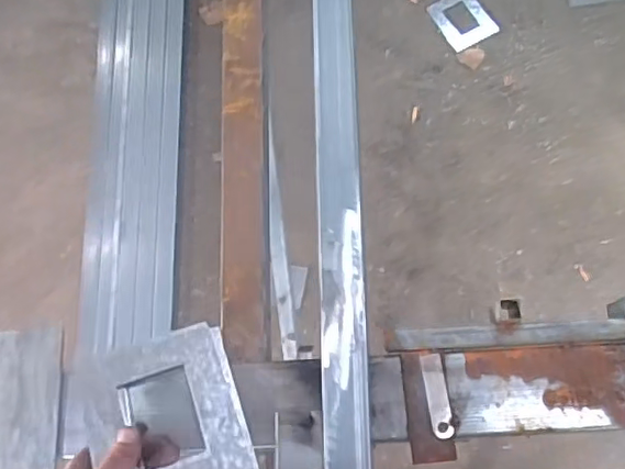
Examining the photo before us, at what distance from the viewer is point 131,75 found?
177.6cm

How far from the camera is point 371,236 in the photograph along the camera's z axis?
1.585 metres

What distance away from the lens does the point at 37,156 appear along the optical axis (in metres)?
1.776

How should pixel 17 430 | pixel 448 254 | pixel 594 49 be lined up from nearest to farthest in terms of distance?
pixel 17 430
pixel 448 254
pixel 594 49

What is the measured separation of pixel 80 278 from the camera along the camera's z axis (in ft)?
5.280

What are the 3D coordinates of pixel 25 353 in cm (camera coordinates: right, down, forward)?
(-26.9, 11.5, 64.7)

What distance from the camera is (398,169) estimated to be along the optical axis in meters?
1.593

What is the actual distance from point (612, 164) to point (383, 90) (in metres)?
0.608

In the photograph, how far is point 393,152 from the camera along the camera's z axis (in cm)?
164.8

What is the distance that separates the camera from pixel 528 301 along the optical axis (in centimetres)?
143.9

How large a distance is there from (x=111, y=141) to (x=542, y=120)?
3.607ft

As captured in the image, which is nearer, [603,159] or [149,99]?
[603,159]

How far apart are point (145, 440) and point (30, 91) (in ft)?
4.945

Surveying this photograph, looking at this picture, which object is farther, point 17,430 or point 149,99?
point 149,99

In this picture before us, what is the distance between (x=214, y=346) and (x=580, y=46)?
1426mm

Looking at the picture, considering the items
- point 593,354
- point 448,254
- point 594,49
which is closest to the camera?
point 593,354

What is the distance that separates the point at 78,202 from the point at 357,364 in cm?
130.6

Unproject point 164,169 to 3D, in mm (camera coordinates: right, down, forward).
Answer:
(-357, -157, 1658)

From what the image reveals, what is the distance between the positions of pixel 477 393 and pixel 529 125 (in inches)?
46.57

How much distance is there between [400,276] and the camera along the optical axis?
150.1 cm

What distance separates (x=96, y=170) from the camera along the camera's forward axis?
1.717m

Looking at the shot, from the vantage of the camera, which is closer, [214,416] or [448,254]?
[214,416]

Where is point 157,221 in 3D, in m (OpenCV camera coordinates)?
(-0.365, -0.029, 1.614)
